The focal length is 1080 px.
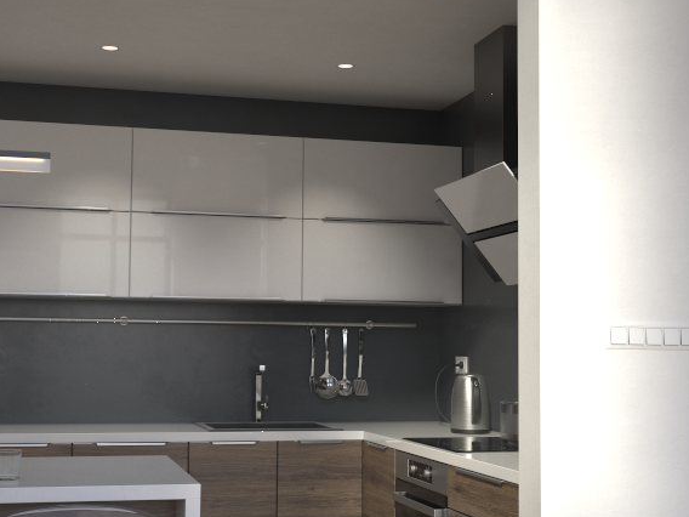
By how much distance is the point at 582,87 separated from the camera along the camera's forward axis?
3.33 meters

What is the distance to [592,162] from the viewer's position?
10.9ft

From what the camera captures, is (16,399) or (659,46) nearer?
(659,46)

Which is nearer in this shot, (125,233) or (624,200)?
(624,200)

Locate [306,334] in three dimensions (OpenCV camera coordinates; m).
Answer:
(-0.20, 0.39, 5.49)

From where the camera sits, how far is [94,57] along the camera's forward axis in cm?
475

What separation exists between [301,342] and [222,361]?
0.42 meters

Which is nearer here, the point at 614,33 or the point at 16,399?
the point at 614,33

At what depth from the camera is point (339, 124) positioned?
18.5 ft

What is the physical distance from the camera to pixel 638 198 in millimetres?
3350

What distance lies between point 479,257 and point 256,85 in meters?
1.41

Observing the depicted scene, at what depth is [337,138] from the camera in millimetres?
5622

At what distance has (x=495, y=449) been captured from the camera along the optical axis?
4.00 metres

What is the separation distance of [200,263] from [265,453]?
0.94 meters

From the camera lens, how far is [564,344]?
3.24 metres

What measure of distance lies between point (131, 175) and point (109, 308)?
2.26 ft

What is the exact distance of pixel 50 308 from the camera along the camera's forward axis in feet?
16.9

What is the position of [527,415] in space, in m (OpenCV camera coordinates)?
(0.56, 0.48, 3.29)

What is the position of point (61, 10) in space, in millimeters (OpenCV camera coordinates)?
(-1081, -946, 4087)

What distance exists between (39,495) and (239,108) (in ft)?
9.99

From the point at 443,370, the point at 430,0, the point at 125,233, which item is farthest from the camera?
the point at 443,370

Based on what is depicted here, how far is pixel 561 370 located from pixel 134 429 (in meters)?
2.32

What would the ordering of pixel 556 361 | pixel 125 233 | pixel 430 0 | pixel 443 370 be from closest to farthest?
pixel 556 361 → pixel 430 0 → pixel 125 233 → pixel 443 370
